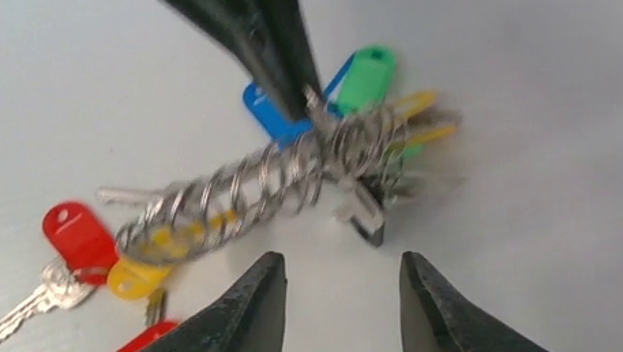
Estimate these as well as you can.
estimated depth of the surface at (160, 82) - 31.6 cm
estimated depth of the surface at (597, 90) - 30.9 cm
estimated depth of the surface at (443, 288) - 11.8 cm
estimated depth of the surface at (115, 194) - 28.6 cm
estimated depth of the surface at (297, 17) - 16.6 cm
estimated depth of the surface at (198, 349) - 8.7 cm
